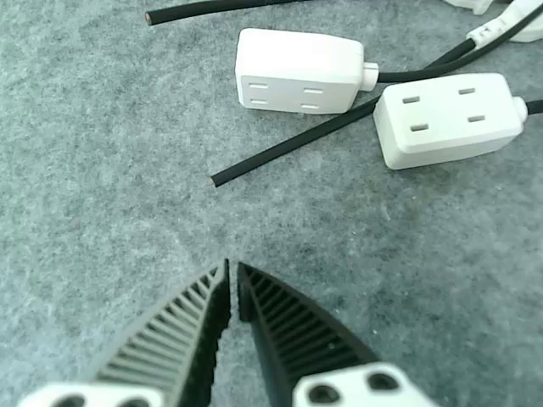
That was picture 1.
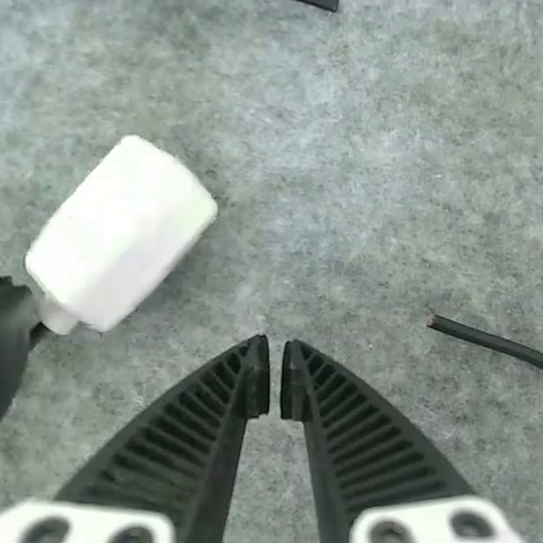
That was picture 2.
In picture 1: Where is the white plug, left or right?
right
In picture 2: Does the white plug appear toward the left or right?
left
